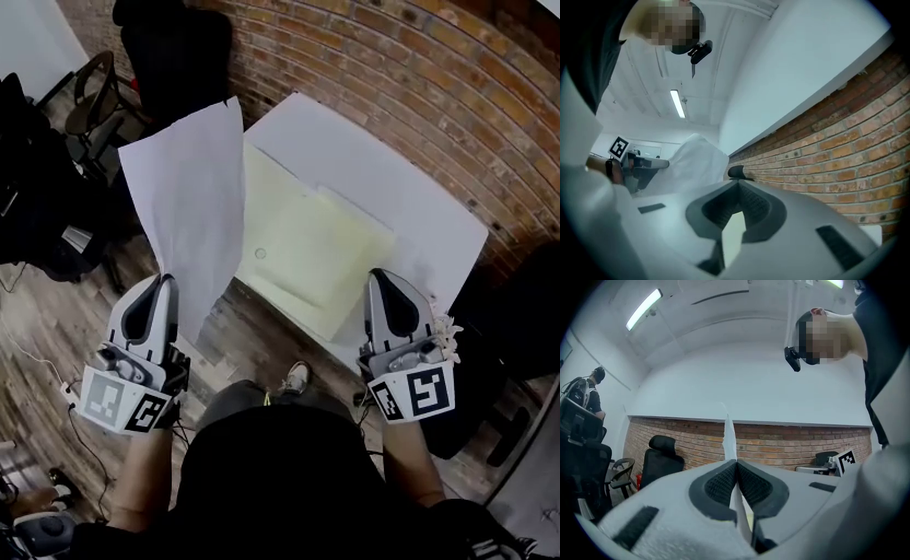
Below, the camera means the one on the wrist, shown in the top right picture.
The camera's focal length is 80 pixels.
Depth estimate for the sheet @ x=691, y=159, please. 0.28 m
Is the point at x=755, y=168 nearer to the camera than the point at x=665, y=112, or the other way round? The point at x=755, y=168
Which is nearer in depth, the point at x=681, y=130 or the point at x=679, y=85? The point at x=679, y=85
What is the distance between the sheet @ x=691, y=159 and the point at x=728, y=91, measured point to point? 2.45 m
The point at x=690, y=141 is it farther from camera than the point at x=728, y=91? No
